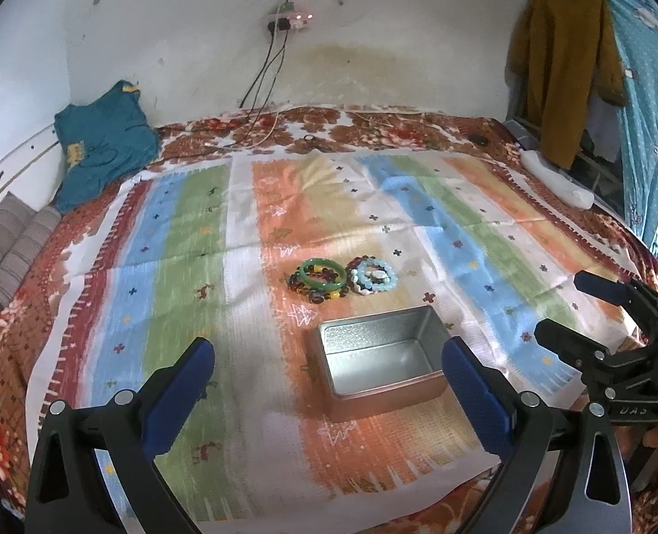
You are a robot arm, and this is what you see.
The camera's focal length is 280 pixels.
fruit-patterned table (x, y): not in frame
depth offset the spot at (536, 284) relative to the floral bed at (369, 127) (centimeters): -52.3
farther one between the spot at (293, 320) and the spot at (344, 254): spot at (344, 254)
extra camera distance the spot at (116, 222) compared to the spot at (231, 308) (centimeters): 14.7
